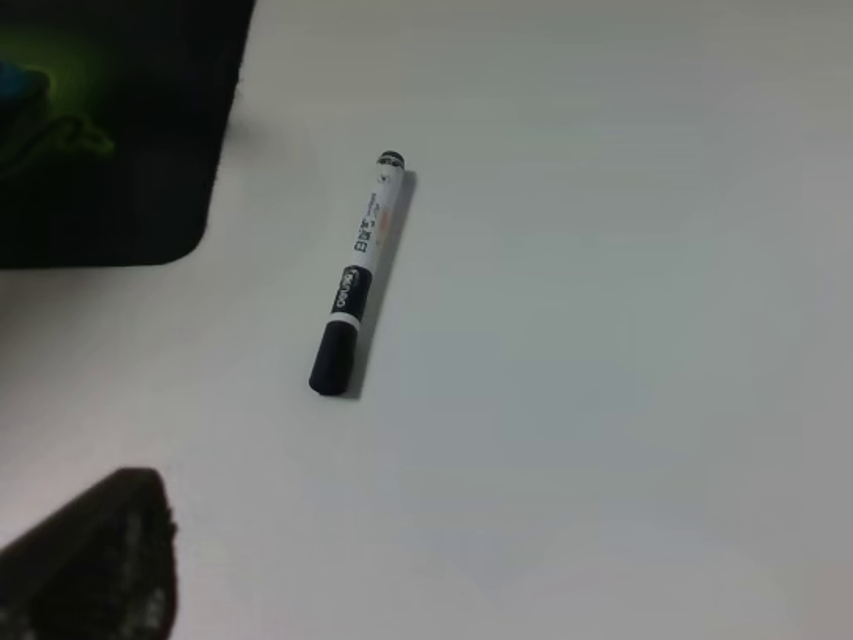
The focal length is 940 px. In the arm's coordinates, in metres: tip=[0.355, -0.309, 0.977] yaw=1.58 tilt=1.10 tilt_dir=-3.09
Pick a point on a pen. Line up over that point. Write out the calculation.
Pen: pixel (359, 273)
Going straight down, the gripper lands: below the picture
Offset right in the picture: about -0.086 m
Offset up in the picture: about 0.240 m
Picture right, in the arm's axes = (cos(yaw), sin(yaw)) = (cos(1.58), sin(1.58)) = (-0.009, 1.000)
Picture up, in the arm's axes = (-sin(yaw), cos(yaw)) = (-1.000, -0.009)
Move = offset right * picture right + offset up * picture up = -0.086 * (-0.009, 1.000) + 0.240 * (-1.000, -0.009) = (-0.239, -0.088) m
New position = tip + move = (0.355, -0.309) + (-0.239, -0.088) = (0.116, -0.397) m
Distance to move = sqrt((-0.239)^2 + (-0.088)^2) = 0.255 m
Already lined up (within 0.02 m)? 0.255 >= 0.02, so no
